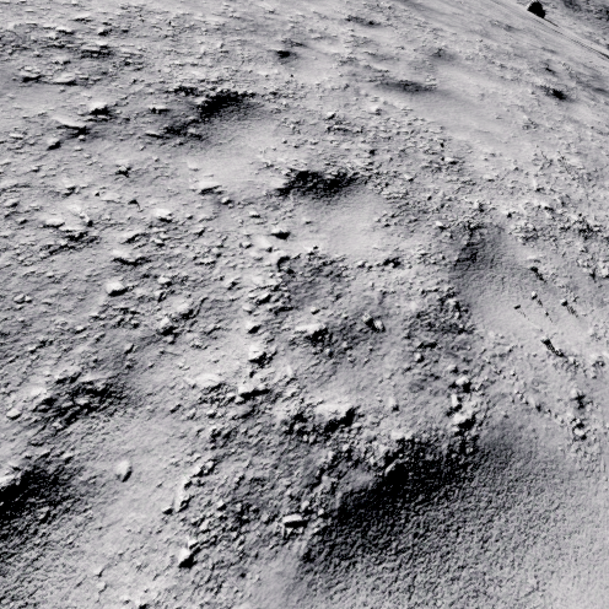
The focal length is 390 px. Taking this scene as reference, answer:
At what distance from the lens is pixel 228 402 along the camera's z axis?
1.62 meters

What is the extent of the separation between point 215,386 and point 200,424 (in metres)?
0.17

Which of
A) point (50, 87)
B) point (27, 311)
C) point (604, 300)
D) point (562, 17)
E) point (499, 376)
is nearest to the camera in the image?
point (27, 311)

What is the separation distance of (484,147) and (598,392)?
253 centimetres

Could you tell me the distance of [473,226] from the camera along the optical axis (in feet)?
9.38

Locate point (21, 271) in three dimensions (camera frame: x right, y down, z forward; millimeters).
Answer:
(-1250, -145, 1729)

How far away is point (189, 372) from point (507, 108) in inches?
198

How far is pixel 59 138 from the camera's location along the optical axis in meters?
2.28

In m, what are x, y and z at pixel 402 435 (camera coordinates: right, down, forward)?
(0.42, 0.57, 1.72)

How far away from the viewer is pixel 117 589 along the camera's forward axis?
1.19m

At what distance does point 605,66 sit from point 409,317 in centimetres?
1244

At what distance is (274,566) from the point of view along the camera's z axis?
52.0 inches

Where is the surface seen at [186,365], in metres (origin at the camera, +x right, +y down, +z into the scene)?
(-0.50, 0.26, 1.67)

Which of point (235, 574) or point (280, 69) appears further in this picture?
point (280, 69)

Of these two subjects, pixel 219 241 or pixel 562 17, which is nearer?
pixel 219 241

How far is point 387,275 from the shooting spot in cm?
232

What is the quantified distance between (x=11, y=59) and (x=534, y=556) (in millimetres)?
4007

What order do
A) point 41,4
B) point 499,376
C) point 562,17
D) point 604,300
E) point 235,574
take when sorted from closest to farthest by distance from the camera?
point 235,574 → point 499,376 → point 604,300 → point 41,4 → point 562,17

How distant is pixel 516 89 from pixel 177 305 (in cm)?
590

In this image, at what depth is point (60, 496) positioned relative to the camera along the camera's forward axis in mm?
1289

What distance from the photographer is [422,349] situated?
6.70 feet

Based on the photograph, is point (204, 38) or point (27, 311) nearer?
point (27, 311)

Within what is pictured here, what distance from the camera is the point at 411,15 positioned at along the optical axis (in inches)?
252
